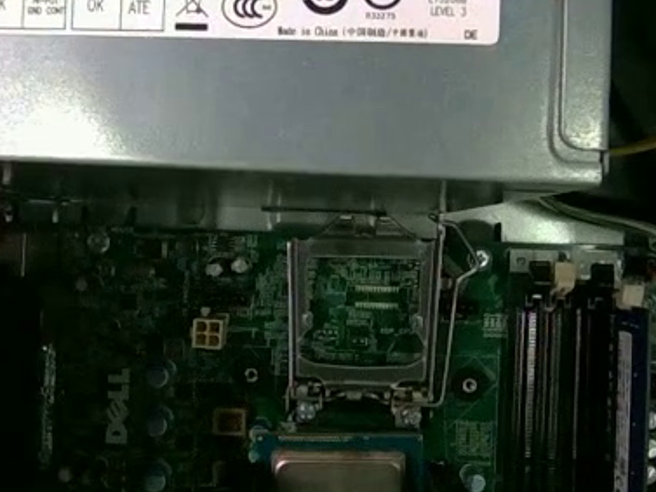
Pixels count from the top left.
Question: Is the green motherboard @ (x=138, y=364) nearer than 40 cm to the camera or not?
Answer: Yes.

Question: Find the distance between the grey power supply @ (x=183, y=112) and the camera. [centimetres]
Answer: Roughly 9.8 cm.

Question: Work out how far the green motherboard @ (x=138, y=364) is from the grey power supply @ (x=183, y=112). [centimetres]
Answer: Roughly 16.1 cm.

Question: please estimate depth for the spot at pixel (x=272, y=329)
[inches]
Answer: Roughly 9.5 in.

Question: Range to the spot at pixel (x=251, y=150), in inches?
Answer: Roughly 3.9 in.

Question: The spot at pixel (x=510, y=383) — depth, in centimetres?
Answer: Roughly 24.0 cm.

